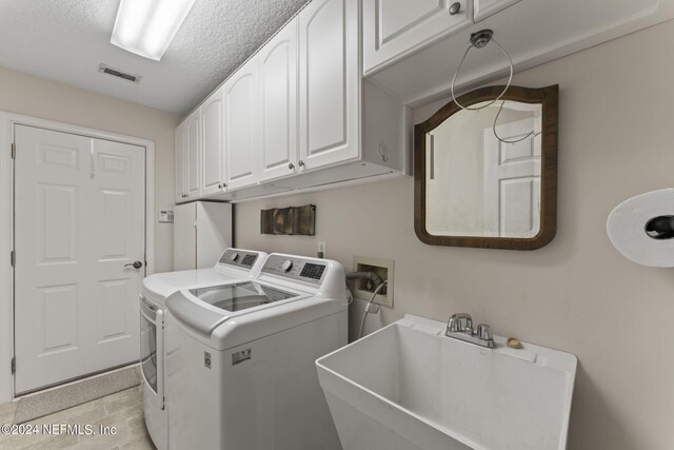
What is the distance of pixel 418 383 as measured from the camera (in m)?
1.15

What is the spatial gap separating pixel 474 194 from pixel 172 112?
3022mm

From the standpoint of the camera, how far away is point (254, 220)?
2.38m

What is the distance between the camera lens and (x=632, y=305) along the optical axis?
2.68ft

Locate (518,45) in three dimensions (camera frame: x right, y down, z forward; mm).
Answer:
(608, -600, 917)

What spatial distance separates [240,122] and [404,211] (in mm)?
1217

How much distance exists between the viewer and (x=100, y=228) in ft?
7.99

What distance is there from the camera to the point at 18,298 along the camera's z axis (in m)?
2.10

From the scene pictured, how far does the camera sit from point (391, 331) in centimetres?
120

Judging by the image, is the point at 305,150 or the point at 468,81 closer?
the point at 468,81

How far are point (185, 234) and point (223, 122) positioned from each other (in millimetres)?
1168

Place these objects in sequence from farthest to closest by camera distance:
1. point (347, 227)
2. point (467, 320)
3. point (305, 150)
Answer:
point (347, 227) → point (305, 150) → point (467, 320)

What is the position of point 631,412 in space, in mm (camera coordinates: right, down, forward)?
(875, 557, 814)

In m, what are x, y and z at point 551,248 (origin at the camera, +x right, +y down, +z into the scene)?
(0.75, 0.08, 0.95)

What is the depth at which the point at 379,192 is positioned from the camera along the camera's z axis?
146 centimetres

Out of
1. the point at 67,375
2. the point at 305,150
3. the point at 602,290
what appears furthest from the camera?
the point at 67,375

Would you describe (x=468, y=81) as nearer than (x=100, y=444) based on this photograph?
Yes

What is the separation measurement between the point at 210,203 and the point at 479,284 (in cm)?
223

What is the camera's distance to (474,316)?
3.69 feet

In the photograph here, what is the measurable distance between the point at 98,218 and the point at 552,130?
3.23 metres

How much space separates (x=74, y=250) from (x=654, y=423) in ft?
11.4

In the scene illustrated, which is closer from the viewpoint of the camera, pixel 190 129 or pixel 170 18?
pixel 170 18

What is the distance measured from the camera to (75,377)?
7.52ft
